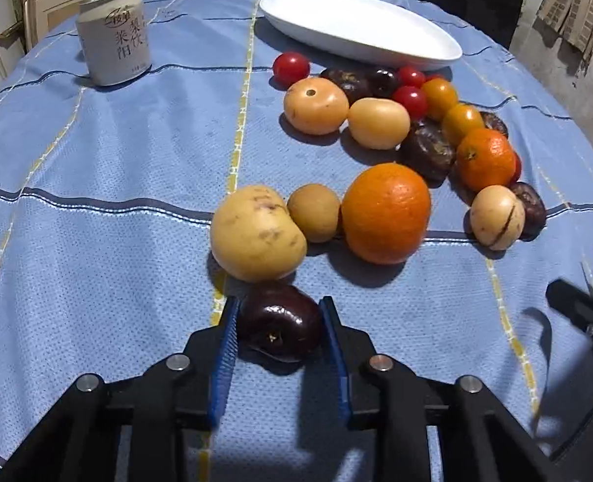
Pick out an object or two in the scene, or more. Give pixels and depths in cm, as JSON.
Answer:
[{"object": "white drink can", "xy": [114, 37], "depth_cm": 17.4}, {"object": "yellow pear-like fruit", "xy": [255, 240], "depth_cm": 11.1}, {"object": "large orange", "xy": [386, 212], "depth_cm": 12.0}, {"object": "dark purple plum", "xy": [280, 325], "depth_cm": 10.6}, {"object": "white oval plate", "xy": [359, 27], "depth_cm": 32.9}, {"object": "small brown fruit", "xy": [313, 212], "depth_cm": 13.6}]

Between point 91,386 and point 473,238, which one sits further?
point 473,238

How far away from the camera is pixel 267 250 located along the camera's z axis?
11.2 cm

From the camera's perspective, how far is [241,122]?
19.6 centimetres

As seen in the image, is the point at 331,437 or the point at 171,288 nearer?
the point at 331,437

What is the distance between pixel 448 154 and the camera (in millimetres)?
179

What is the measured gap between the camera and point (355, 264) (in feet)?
0.49

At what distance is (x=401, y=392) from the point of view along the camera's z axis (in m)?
0.07

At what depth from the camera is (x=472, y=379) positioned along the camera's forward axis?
69 millimetres

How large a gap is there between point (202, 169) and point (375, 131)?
0.353 ft

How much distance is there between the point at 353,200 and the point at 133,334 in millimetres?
114

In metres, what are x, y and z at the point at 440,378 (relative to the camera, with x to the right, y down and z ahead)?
(0.069, 0.065, 0.121)

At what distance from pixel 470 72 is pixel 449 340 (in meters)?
0.38

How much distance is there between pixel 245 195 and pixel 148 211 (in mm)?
68

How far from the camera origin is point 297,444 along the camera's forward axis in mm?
102

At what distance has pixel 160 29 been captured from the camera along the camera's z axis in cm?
29.1

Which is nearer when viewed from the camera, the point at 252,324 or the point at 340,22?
the point at 252,324

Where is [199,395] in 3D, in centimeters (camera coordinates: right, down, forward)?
(-2.4, 4.0, 6.7)
